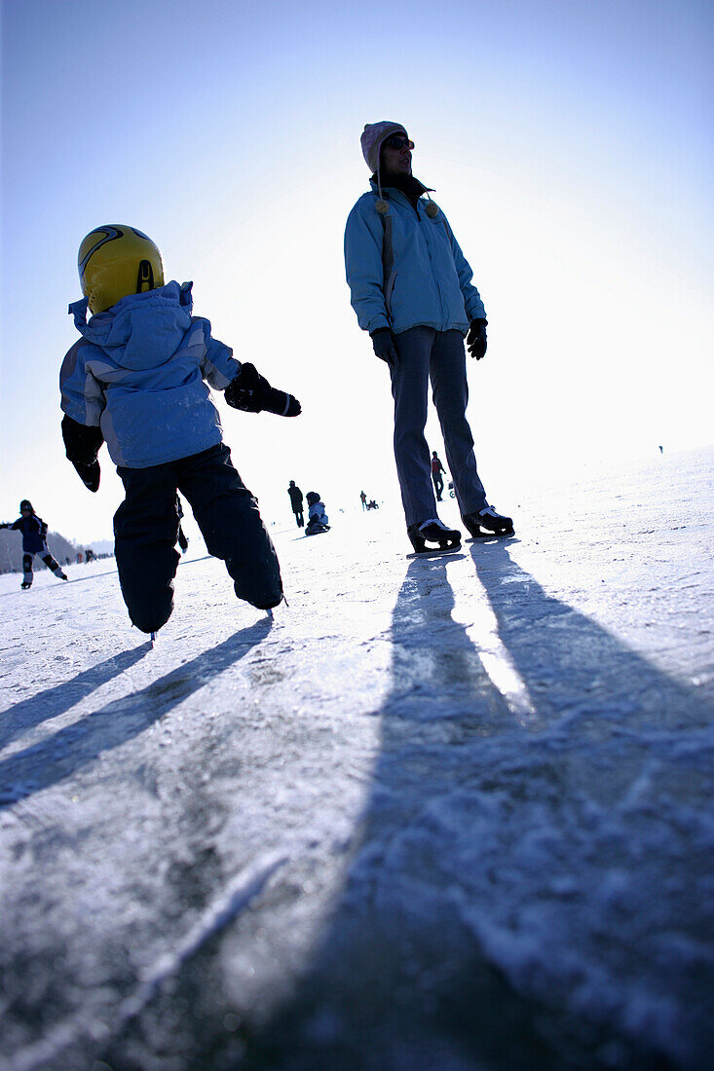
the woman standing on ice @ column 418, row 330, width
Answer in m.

0.41 m

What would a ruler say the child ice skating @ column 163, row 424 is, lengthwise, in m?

1.07 m

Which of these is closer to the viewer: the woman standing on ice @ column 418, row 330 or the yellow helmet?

The yellow helmet

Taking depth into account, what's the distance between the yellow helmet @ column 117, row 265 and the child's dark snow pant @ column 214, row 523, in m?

0.78 m

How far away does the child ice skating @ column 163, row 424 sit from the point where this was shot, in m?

1.65 m

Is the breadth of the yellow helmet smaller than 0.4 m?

Yes

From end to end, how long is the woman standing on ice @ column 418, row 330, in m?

1.54 m

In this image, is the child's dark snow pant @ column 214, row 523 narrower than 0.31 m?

No

